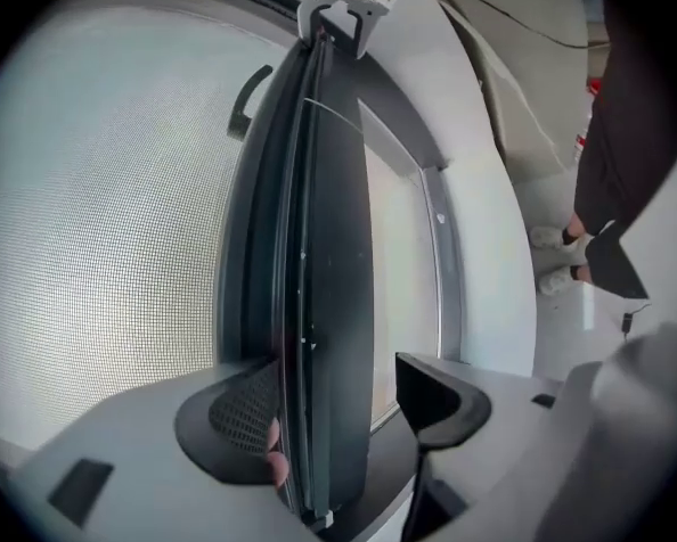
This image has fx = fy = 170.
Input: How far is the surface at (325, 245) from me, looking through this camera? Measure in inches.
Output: About 4.5 in
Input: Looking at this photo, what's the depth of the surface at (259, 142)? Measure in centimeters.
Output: About 9.7 cm
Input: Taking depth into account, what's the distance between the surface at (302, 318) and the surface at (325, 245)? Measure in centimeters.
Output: About 4.9 cm
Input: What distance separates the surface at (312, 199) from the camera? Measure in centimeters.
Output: About 11.0 cm
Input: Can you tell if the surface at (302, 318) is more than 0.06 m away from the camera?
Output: Yes
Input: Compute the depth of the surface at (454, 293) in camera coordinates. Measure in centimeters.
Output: About 59.1 cm
